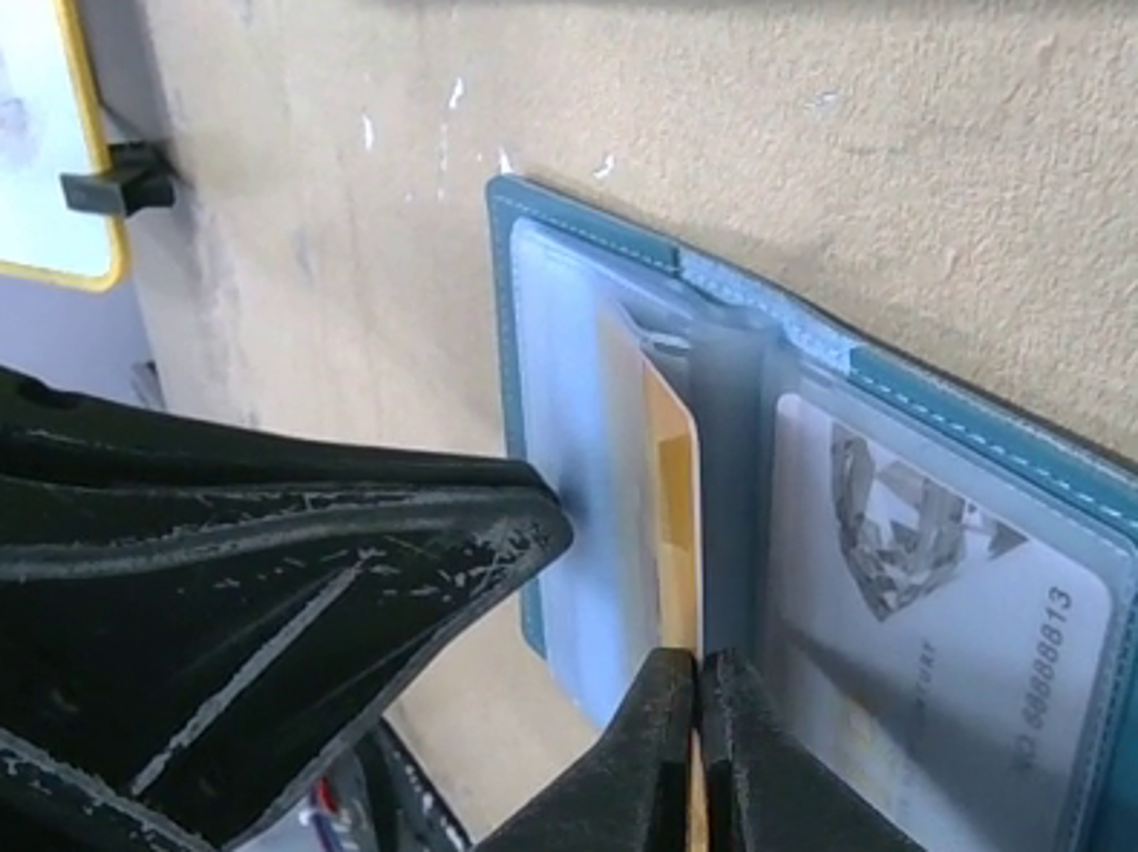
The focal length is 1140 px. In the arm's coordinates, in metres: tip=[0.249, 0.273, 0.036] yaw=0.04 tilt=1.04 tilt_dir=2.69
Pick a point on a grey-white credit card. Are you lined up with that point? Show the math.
Grey-white credit card: pixel (949, 634)
Where the gripper would land, going straight down: (798, 631)
Error right in the picture: about 0.030 m
Error up in the picture: about 0.015 m
Picture right, in the arm's axes = (cos(yaw), sin(yaw)) = (cos(0.04), sin(0.04)) = (0.999, 0.040)
Picture up, in the arm's axes = (-sin(yaw), cos(yaw)) = (-0.040, 0.999)
Move = error right * picture right + error up * picture up = 0.030 * (0.999, 0.040) + 0.015 * (-0.040, 0.999) = (0.029, 0.016) m
Goal = tip + move = (0.249, 0.273) + (0.029, 0.016) = (0.278, 0.289) m
Length of the move = sqrt(0.029^2 + 0.016^2) = 0.033 m
Lined up (within 0.02 m)? 0.033 >= 0.02, so no
